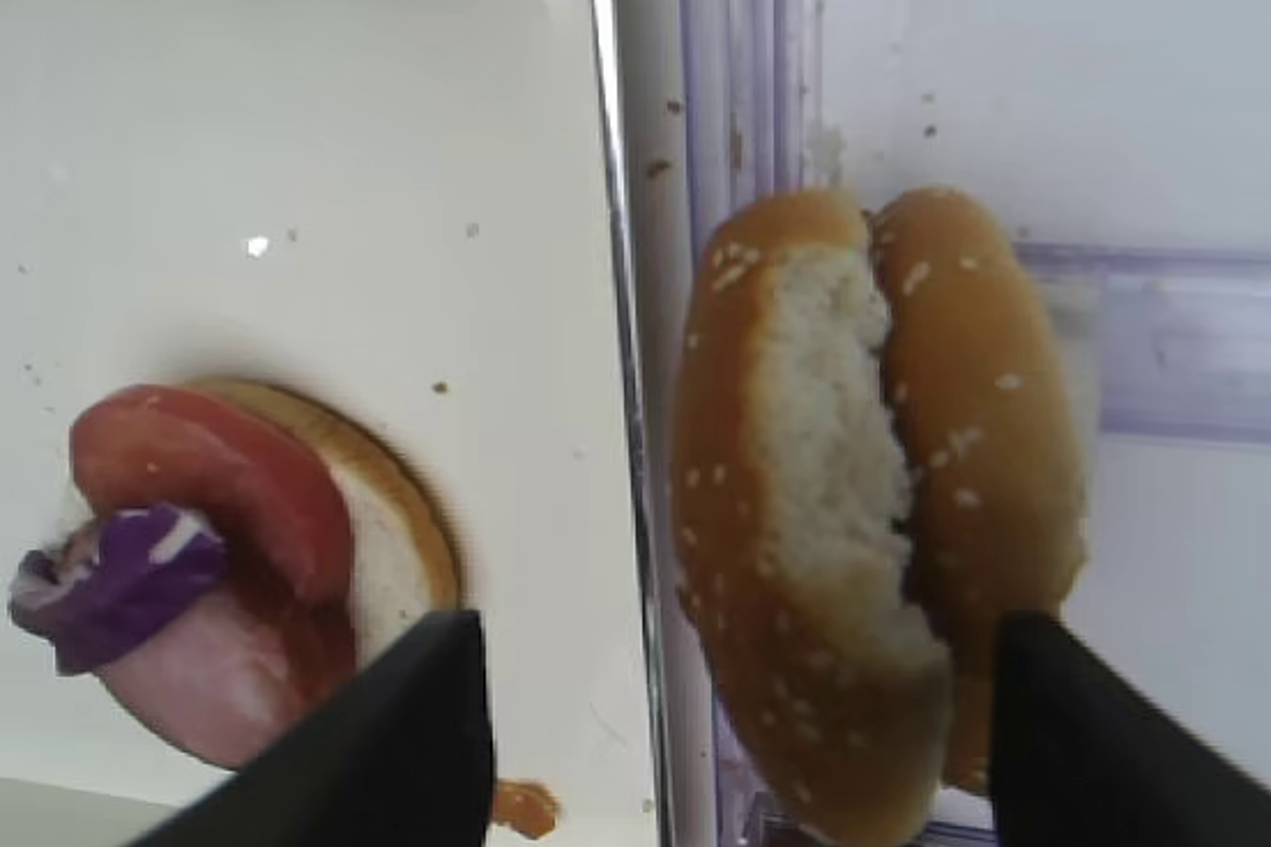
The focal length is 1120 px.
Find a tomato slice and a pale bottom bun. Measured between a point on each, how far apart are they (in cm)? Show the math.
Tomato slice: pixel (180, 447), depth ~ 21.4 cm
Pale bottom bun: pixel (406, 574), depth ~ 23.0 cm
Gap in the image plane ~ 4.6 cm
Depth gap = 23.0 - 21.4 = 1.6 cm
Distance = sqrt(gap in the image plane**2 + depth gap**2) = sqrt(4.6**2 + 1.6**2) = 4.9 cm
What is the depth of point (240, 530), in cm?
21.9
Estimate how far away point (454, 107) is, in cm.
20.0
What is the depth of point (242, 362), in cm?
23.4
